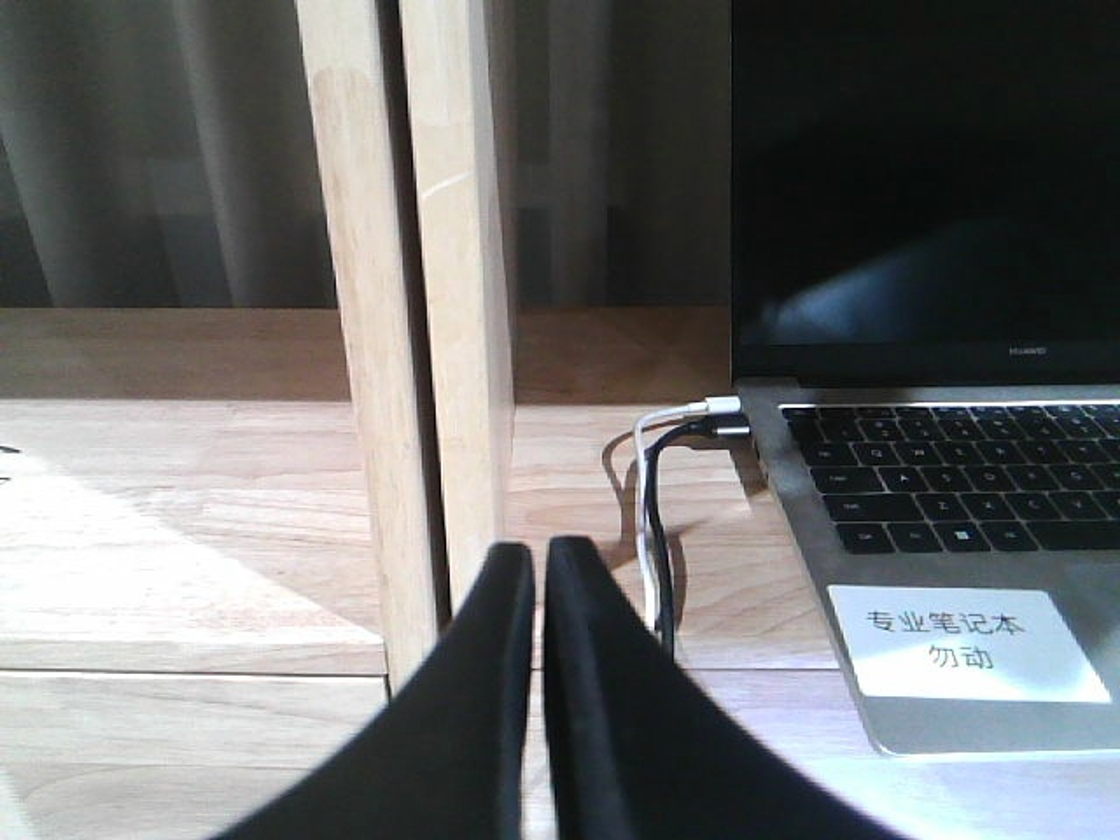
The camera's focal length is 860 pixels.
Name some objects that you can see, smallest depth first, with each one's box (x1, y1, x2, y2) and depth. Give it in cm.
1. black cable: [644, 420, 712, 656]; 31.7 cm
2. white cable: [632, 396, 740, 632]; 43.3 cm
3. gray laptop: [732, 0, 1120, 754]; 44.5 cm

